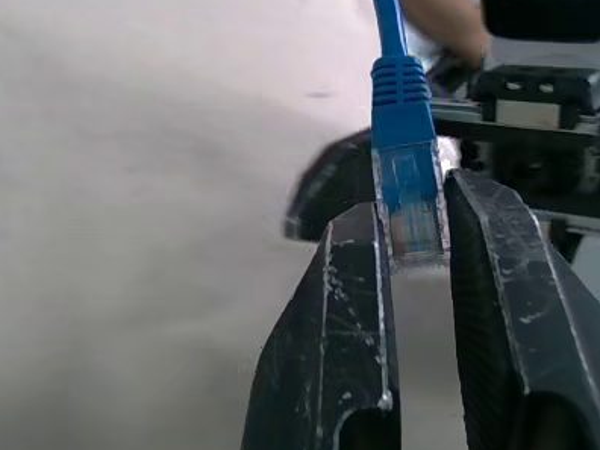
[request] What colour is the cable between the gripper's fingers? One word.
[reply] Blue
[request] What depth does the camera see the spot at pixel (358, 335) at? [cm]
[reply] 6.4 cm
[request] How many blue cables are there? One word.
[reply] One
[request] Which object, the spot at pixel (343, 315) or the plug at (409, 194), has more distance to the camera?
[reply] the plug at (409, 194)
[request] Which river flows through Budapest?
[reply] The Danube
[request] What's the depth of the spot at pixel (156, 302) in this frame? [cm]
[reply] 19.6 cm
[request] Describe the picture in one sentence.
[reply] Black gripper fingers hold a blue network cable by its clear connector above a pale grey surface, with dark equipment in the background.
